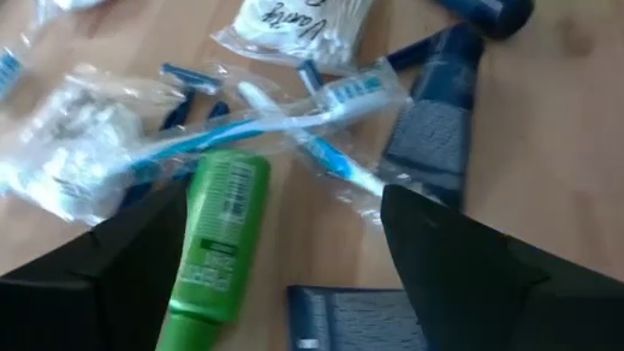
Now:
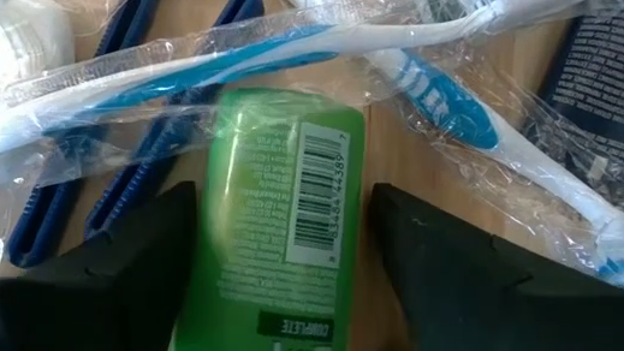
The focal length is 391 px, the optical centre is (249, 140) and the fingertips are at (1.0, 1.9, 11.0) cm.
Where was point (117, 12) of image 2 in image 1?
[166, 117]
